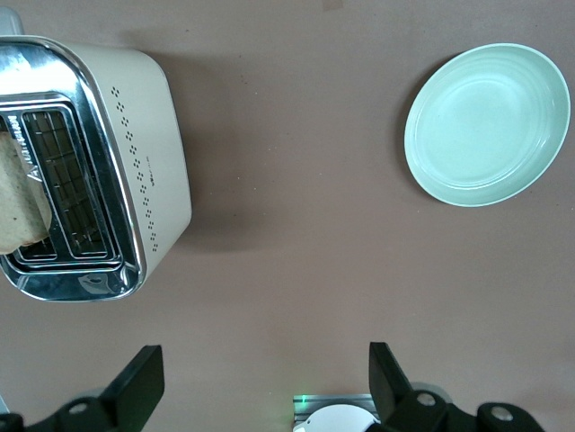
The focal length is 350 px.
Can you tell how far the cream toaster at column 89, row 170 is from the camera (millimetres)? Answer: 309 millimetres, roughly.
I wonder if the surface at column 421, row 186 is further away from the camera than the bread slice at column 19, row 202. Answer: Yes.
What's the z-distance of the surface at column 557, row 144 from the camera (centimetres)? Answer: Somewhere near 43.5 centimetres.
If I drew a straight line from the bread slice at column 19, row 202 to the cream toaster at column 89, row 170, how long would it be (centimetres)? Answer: Estimated: 7.8 centimetres.
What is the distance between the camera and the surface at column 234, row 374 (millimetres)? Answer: Its depth is about 646 millimetres.
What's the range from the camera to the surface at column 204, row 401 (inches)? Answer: About 26.7 inches from the camera.
